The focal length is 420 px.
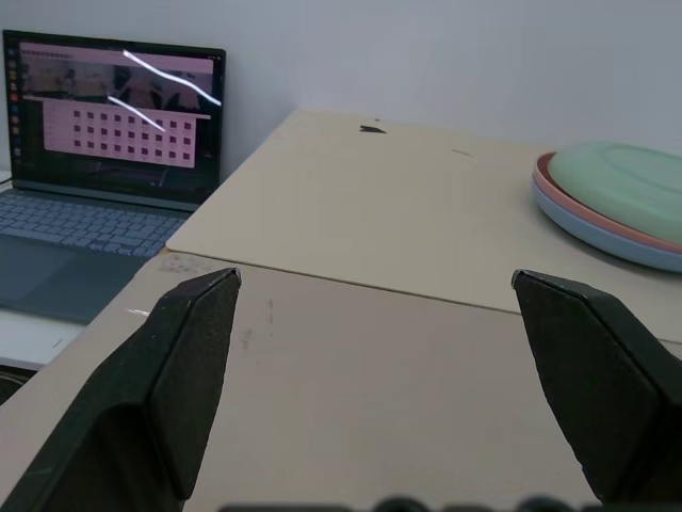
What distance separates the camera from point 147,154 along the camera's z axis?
0.600m

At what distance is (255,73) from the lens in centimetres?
59.5

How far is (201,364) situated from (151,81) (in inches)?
24.32

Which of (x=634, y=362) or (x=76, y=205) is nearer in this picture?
(x=634, y=362)

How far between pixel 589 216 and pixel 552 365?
0.296 m

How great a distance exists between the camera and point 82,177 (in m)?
0.614

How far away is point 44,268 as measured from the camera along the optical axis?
46.5 centimetres

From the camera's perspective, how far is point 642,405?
0.204 ft

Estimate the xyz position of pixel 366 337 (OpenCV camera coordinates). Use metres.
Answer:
(0.014, 0.046, 0.239)

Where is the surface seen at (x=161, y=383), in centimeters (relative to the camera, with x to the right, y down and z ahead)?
(-2.6, 1.8, 6.1)

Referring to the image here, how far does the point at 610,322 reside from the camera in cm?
7.0

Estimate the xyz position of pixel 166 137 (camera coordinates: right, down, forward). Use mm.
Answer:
(-248, -171, 593)

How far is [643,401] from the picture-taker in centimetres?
6.2

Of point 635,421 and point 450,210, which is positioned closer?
point 635,421

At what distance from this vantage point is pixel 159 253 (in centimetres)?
28.4

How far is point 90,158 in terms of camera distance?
1.994ft

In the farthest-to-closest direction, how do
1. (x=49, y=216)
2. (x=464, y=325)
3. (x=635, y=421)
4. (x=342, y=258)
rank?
(x=49, y=216) > (x=342, y=258) > (x=464, y=325) > (x=635, y=421)

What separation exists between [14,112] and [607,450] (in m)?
0.790

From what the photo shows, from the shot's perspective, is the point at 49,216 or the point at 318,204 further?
the point at 49,216

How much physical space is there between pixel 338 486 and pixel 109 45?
65.5cm

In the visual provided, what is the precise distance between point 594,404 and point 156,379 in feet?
0.235

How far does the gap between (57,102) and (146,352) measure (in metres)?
0.696

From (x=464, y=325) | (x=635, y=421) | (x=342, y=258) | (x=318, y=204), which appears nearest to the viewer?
(x=635, y=421)
